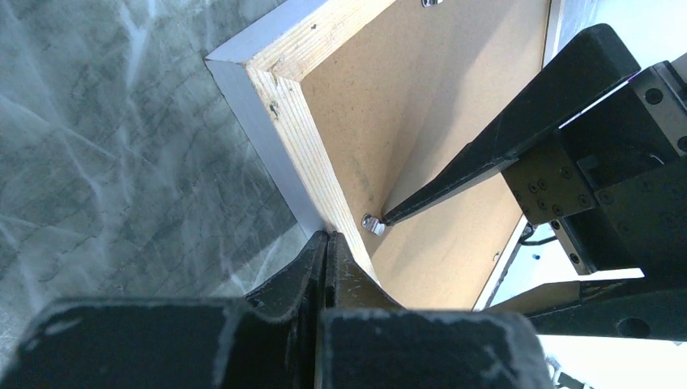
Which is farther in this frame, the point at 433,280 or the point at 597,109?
the point at 433,280

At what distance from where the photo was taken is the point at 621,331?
0.432 ft

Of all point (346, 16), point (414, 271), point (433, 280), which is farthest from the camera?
point (433, 280)

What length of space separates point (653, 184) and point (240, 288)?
165 millimetres

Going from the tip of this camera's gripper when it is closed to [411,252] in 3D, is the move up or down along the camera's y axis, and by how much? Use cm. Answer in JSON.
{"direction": "down", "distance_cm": 2.2}

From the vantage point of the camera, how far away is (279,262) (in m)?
0.157

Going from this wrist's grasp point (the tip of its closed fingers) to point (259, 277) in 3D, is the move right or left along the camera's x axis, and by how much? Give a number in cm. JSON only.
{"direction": "left", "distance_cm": 3.0}

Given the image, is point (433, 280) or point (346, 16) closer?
point (346, 16)

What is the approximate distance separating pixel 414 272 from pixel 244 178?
174 millimetres

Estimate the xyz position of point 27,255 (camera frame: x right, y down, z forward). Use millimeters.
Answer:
(-78, 14, 85)

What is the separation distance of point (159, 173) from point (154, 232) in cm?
1.9

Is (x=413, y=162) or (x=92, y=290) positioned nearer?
(x=92, y=290)

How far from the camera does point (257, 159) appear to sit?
0.130m

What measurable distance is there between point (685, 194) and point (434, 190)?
0.295 ft

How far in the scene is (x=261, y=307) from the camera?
0.072 meters

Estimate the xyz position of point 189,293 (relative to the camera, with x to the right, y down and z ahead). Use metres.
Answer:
(-0.055, 0.035, 0.125)

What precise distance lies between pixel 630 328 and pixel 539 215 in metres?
0.072

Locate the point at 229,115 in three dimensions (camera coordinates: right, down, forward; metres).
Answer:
(-0.037, -0.027, 0.116)

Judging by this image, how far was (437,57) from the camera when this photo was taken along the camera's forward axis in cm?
18.9

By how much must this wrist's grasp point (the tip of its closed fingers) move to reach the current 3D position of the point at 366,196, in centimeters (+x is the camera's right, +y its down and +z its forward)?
(1.8, -1.8, 2.9)

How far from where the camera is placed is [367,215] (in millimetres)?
183

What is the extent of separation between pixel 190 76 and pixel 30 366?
0.295ft

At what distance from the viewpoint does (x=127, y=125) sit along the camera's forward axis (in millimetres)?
93

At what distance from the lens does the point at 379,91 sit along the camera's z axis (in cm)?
15.9

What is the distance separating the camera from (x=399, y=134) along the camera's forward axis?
0.605 feet

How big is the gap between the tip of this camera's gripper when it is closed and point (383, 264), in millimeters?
80

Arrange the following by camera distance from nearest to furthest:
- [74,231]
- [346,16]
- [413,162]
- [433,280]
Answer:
[74,231], [346,16], [413,162], [433,280]
